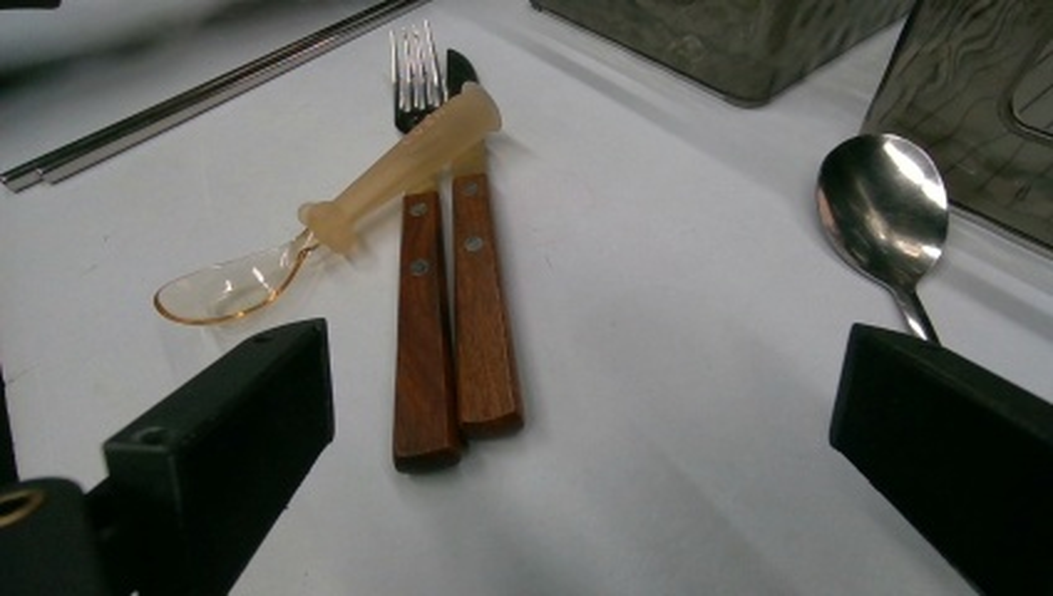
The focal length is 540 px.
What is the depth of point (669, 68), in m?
0.235
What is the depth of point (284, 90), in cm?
26.0
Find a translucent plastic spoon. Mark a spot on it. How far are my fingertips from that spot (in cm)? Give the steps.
Where the fingertips would meet: pixel (568, 329), depth ≈ 11.2 cm
Translucent plastic spoon: pixel (207, 299), depth ≈ 16.4 cm
Forward = object depth - fingertip depth = 16.4 - 11.2 = 5.2 cm
Right of the fingertips ≈ -10.6 cm
Down from the fingertips ≈ -0.6 cm
Distance = √(forward² + right² + down²) = √(5.2² + (-10.6)² + (-0.6)²) = 11.8 cm
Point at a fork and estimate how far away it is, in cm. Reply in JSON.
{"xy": [425, 438], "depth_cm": 12.9}
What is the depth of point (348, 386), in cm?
15.2
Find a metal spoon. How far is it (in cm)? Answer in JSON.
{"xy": [880, 192], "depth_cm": 16.0}
